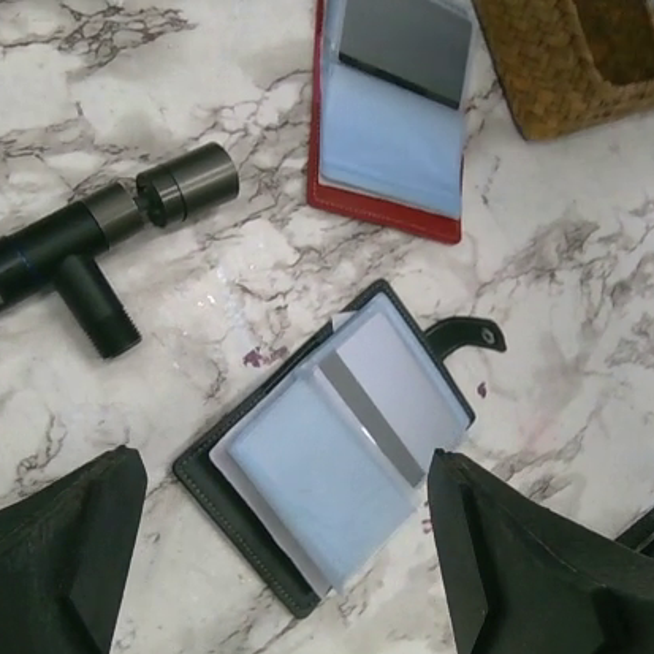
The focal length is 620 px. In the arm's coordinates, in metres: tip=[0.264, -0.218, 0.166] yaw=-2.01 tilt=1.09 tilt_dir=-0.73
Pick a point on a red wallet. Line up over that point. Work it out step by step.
Red wallet: at (361, 206)
Spot straight below the gripper: (138, 470)
Gap right in the image ≈ 0.113 m
Gap up in the image ≈ 0.144 m
Image right, in the arm's axes = (cos(yaw), sin(yaw)) = (cos(-2.01), sin(-2.01)) = (-0.425, -0.905)
Image up, in the arm's axes = (-sin(yaw), cos(yaw)) = (0.905, -0.425)
Move = gap right * image right + gap up * image up = 0.113 * (-0.425, -0.905) + 0.144 * (0.905, -0.425) = (0.082, -0.163) m
Goal = tip + move = (0.264, -0.218) + (0.082, -0.163) = (0.346, -0.381) m
Length of the move = sqrt(0.082^2 + (-0.163)^2) = 0.182 m
Lined up before the move (within 0.02 m)? 0.182 >= 0.02, so no
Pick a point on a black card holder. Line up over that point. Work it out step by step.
Black card holder: at (453, 333)
Spot straight below the gripper: (138, 470)
Gap right in the image ≈ 0.177 m
Gap up in the image ≈ 0.080 m
Image right, in the arm's axes = (cos(yaw), sin(yaw)) = (cos(-2.01), sin(-2.01)) = (-0.425, -0.905)
Image up, in the arm's axes = (-sin(yaw), cos(yaw)) = (0.905, -0.425)
Move = gap right * image right + gap up * image up = 0.177 * (-0.425, -0.905) + 0.080 * (0.905, -0.425) = (-0.003, -0.194) m
Goal = tip + move = (0.264, -0.218) + (-0.003, -0.194) = (0.261, -0.412) m
Length of the move = sqrt((-0.003)^2 + (-0.194)^2) = 0.194 m
Lined up before the move (within 0.02 m)? 0.194 >= 0.02, so no
